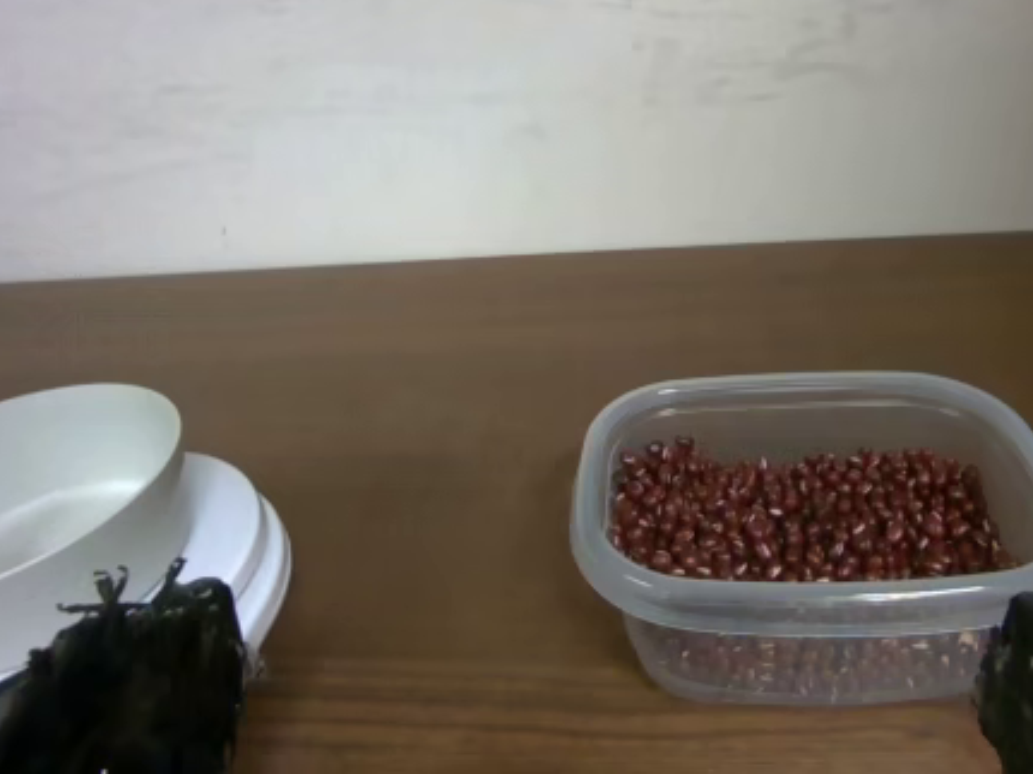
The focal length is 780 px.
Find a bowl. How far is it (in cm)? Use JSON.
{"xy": [772, 642], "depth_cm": 22.9}
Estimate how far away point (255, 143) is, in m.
0.598
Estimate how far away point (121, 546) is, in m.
0.257
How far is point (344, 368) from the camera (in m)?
0.496
